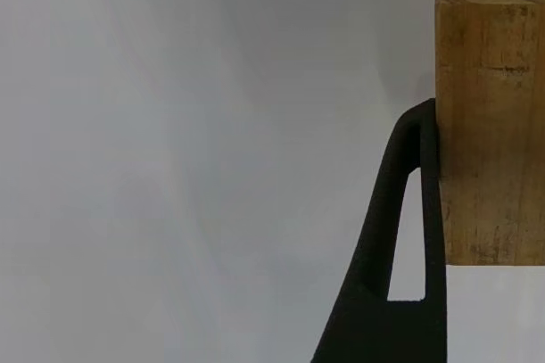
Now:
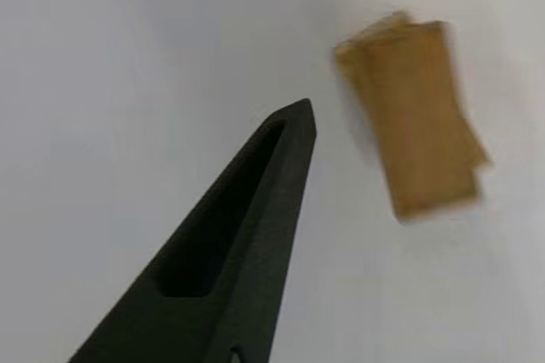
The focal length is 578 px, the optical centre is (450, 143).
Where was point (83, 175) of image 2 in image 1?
[36, 26]
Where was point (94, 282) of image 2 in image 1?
[26, 166]
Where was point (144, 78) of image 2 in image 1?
out of view
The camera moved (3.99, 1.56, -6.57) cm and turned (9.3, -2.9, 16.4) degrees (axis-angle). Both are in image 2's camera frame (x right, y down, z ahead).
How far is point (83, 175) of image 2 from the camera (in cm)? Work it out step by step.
Match in image 1: (36, 26)
Lens distortion: small
Corrected for the turn = (36, 26) rotated by (-9.3, 2.9, -16.4) degrees = (77, 235)
Shift in y = 235 - 175 = 60 px
Pixels from centre = 235 - 143 = 92 px
Depth = (focal length × move down - pixels from centre × move ahead) / shift = (578 × 1.56 - 92 × (-6.57)) / 60 = (901.68 - (-604.44)) / 60 = 1506.12 / 60 = 25.1 cm
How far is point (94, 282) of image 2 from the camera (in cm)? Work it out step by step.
Match in image 1: (26, 166)
Lens distortion: small
Corrected for the turn = (26, 166) rotated by (-9.3, 2.9, -16.4) degrees = (92, 374)
Shift in y = 374 - 282 = 92 px
Pixels from centre = 374 - 143 = 231 px
Depth = (focal length × move down - pixels from centre × move ahead) / shift = (578 × 1.56 - 231 × (-6.57)) / 92 = (901.68 - (-1517.67)) / 92 = 2419.35 / 92 = 26.3 cm
